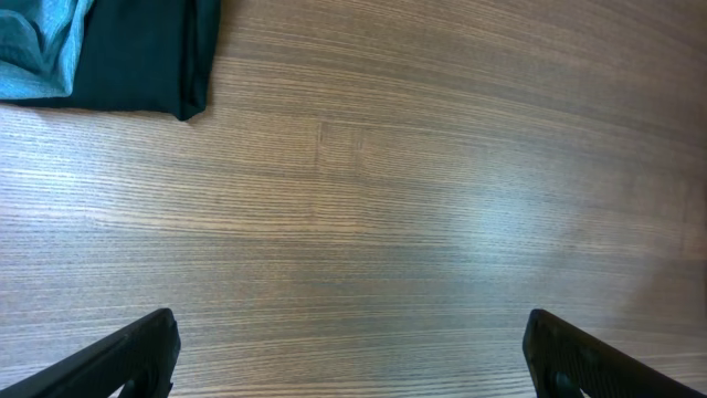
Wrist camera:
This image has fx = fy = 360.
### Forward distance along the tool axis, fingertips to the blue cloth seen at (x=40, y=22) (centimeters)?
17.5 cm

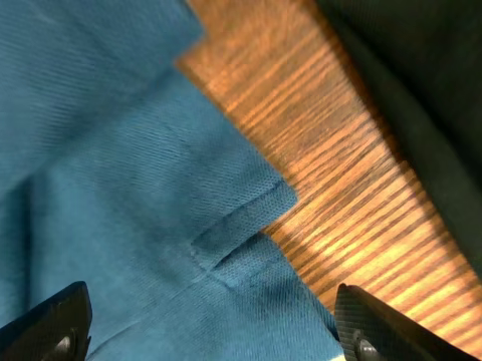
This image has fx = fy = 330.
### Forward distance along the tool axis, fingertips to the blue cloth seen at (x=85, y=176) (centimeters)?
4.0 cm

